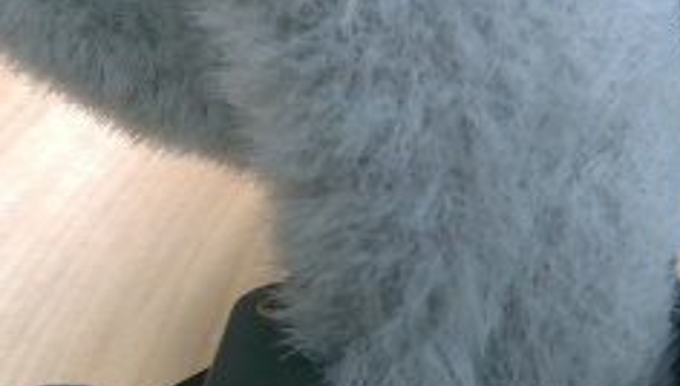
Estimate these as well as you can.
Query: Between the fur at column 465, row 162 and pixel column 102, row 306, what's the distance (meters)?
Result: 0.198 meters
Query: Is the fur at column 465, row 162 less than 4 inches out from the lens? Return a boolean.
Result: true
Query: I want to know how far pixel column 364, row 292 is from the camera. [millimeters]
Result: 66 millimeters
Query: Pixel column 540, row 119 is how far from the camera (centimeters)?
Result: 6.4 centimeters
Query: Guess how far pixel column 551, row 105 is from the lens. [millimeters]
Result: 64 millimeters
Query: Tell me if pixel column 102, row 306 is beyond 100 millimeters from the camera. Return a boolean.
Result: true
